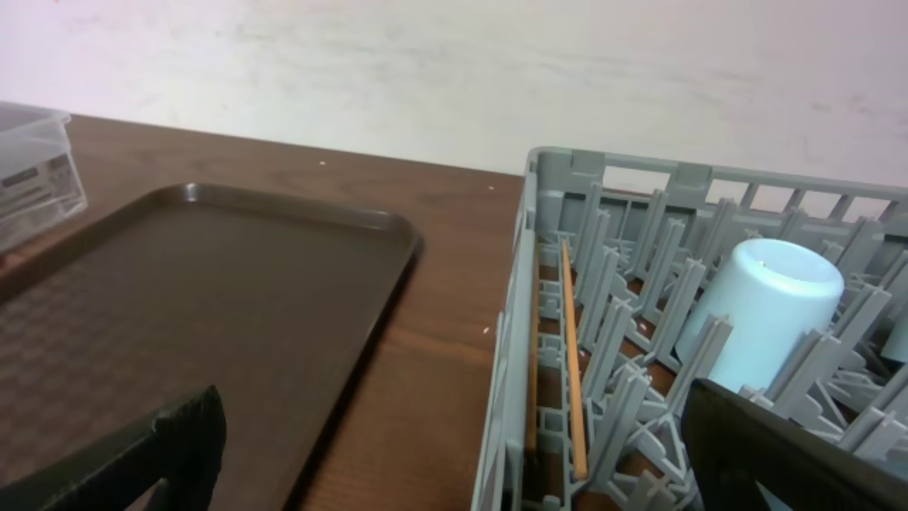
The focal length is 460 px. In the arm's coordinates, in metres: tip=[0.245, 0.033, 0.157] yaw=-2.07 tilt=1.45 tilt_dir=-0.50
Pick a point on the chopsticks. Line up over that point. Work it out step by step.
Chopsticks: pixel (571, 354)
Going straight down, the gripper lands: below the picture
Gap right in the picture ≈ 0.087 m
Gap up in the picture ≈ 0.171 m
Picture right, in the arm's axes = (cos(yaw), sin(yaw)) = (cos(-2.07), sin(-2.07)) = (-0.479, -0.878)
Picture up, in the arm's axes = (-sin(yaw), cos(yaw)) = (0.878, -0.479)
Move = gap right * picture right + gap up * picture up = 0.087 * (-0.479, -0.878) + 0.171 * (0.878, -0.479) = (0.108, -0.158) m
Target = tip + move = (0.245, 0.033) + (0.108, -0.158) = (0.353, -0.125) m
Length of the move = sqrt(0.108^2 + (-0.158)^2) = 0.191 m
Lined up before moving (within 0.02 m)? 0.191 >= 0.02, so no
